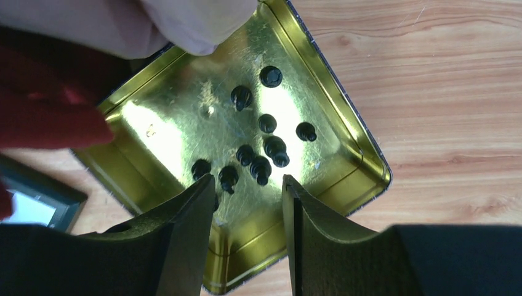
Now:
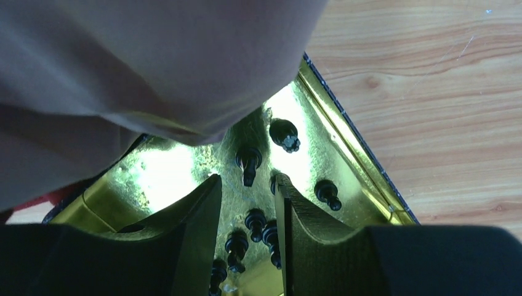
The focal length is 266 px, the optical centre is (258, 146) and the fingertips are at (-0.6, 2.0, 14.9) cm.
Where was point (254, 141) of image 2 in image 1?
[247, 83]
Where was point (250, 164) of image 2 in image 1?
[242, 96]
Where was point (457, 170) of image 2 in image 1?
[417, 123]
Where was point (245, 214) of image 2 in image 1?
[237, 149]
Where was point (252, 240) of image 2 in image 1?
[241, 172]
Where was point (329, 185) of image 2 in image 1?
[307, 124]
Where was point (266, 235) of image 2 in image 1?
[253, 168]
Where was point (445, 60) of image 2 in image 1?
[403, 25]
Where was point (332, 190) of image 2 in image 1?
[310, 128]
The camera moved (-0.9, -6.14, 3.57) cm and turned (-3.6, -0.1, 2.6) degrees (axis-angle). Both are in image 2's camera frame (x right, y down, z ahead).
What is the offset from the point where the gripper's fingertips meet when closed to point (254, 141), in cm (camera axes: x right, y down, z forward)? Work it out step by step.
Same point in image 1: (247, 83)
Lens distortion: small
Corrected for the turn = (247, 83) rotated by (3.6, 0.1, -2.6) degrees = (244, 66)
Disparity in y = 66 - 141 = -75 px
Pixels from centre = 66 - 146 = -80 px
Depth = (focal length * move down - pixels from centre * move ahead) / disparity = (266 * (-6.14) - (-80) * 3.57) / (-75) = (-1633.24 - (-285.6)) / (-75) = -1347.64 / (-75) = 18.0 cm
Right of the camera = (x - centre x) * depth / focal length = (254 - 258) * 18.0 / 266 = -0.3 cm
Down from the camera = (y - centre y) * depth / focal length = (141 - 146) * 18.0 / 266 = -0.3 cm
From the fingertips = (right, down, depth) - fingertips = (-0.3, -0.3, 18.0) - (-0.6, 2.0, 14.9) = (0.3, -2.3, 3.1) cm
If I closed now, would that point be between the fingertips? no
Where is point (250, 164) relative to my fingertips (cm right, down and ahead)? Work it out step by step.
Same point in image 1: (242, 96)
Lens distortion: small
Corrected for the turn = (242, 96) rotated by (3.6, 0.1, -2.6) degrees = (240, 79)
Disparity in y = 79 - 164 = -85 px
Pixels from centre = 79 - 146 = -67 px
Depth = (focal length * move down - pixels from centre * move ahead) / disparity = (266 * (-6.14) - (-67) * 3.57) / (-85) = (-1633.24 - (-239.19)) / (-85) = -1394.05 / (-85) = 16.4 cm
Right of the camera = (x - centre x) * depth / focal length = (250 - 258) * 16.4 / 266 = -0.5 cm
Down from the camera = (y - centre y) * depth / focal length = (164 - 146) * 16.4 / 266 = 1.1 cm
From the fingertips = (right, down, depth) - fingertips = (-0.5, 1.1, 16.4) - (-0.6, 2.0, 14.9) = (0.1, -0.9, 1.5) cm
If I closed now, would that point be between the fingertips? no
